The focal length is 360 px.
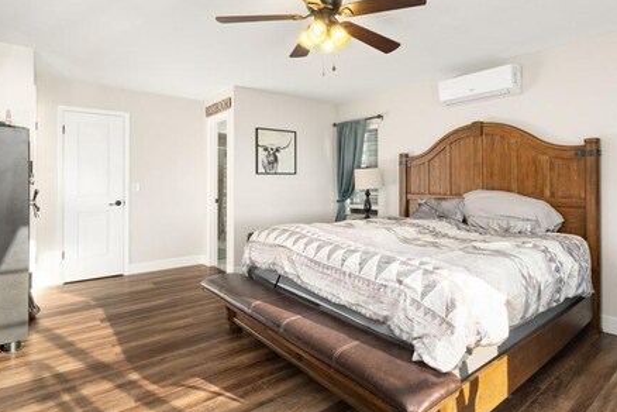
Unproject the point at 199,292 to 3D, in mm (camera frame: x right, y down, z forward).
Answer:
(-1158, 931, 4231)

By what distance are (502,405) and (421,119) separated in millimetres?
3123

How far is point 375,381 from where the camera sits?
1507 millimetres

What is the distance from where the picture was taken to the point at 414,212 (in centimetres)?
404

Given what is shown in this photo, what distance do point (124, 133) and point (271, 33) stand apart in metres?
3.04

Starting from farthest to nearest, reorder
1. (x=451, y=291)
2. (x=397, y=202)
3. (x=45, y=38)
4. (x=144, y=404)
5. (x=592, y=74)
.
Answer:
(x=397, y=202), (x=45, y=38), (x=592, y=74), (x=144, y=404), (x=451, y=291)

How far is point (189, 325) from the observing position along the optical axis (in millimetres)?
3318

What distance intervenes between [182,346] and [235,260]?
1.82 metres

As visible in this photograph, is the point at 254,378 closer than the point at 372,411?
No

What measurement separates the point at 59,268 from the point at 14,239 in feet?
7.11

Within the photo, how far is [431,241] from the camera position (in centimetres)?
261

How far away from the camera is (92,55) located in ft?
12.0

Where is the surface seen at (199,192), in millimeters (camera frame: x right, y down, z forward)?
(-1582, -236, 5608)

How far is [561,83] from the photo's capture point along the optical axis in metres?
2.87

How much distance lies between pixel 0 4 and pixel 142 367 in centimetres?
268

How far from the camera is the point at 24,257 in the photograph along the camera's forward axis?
2.96 meters

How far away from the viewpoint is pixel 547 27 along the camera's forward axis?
99.4 inches

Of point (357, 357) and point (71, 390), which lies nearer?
point (357, 357)

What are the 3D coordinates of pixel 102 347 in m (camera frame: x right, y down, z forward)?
(-1.50, 1.03, 2.99)

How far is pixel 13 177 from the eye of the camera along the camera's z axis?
9.40 feet

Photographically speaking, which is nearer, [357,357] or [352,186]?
[357,357]

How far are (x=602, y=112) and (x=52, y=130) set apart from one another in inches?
231

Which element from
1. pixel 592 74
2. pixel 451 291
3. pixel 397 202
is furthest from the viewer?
pixel 397 202
